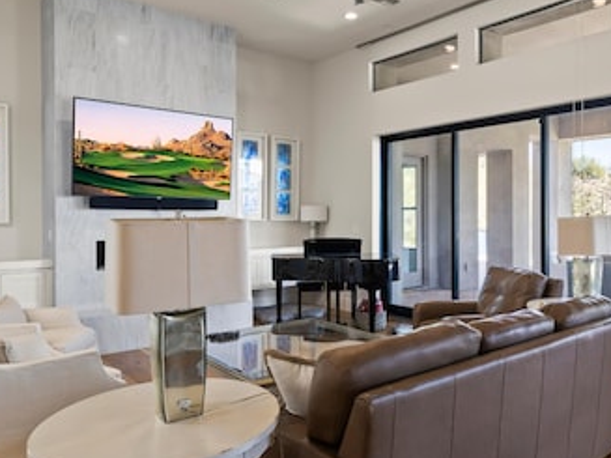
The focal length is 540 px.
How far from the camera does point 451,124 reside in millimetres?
5756

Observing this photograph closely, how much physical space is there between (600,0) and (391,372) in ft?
14.1

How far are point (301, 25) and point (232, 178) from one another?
1.95 m

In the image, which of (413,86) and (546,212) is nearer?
(546,212)

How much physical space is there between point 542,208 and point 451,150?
1.40 meters

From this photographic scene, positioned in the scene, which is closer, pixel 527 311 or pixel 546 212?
pixel 527 311

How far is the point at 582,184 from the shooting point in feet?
15.5

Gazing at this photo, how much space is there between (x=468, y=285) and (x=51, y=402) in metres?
4.54

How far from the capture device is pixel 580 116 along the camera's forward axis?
468 centimetres

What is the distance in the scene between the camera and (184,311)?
64.8 inches

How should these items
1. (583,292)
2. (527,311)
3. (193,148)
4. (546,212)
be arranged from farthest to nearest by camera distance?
(193,148)
(546,212)
(583,292)
(527,311)

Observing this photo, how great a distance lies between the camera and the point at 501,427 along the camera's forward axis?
1.98 meters

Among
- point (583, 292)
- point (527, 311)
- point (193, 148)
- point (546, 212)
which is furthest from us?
point (193, 148)

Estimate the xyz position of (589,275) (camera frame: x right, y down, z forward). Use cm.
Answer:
(206, 34, 367)

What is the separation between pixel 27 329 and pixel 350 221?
14.8ft

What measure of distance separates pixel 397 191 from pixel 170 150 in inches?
108

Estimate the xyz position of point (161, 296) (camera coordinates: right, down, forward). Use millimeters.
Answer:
(-385, 184, 1524)

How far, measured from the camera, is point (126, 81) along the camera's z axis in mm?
5678

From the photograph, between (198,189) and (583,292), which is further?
(198,189)

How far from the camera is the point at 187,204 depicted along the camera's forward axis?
6.13 metres

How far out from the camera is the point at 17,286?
17.5ft

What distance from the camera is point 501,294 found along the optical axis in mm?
4100

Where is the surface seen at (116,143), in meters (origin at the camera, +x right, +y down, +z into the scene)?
(-1.84, -0.86, 5.58)
